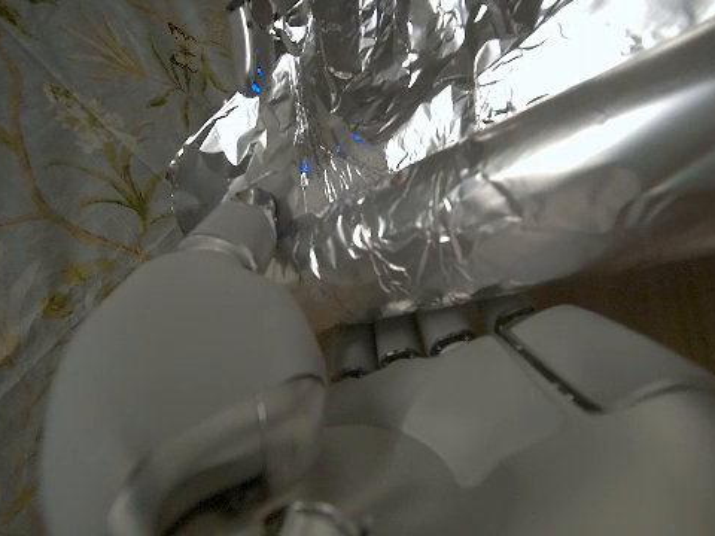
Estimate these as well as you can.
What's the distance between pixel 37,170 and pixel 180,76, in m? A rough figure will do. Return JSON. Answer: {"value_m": 0.27}
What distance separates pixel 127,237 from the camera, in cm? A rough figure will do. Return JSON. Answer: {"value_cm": 42}
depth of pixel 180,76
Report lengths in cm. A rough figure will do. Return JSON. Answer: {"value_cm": 55}
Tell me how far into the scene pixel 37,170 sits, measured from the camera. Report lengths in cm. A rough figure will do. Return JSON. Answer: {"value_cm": 37}
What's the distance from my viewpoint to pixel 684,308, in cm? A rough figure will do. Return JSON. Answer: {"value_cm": 13}
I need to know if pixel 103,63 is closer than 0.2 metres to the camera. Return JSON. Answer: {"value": false}
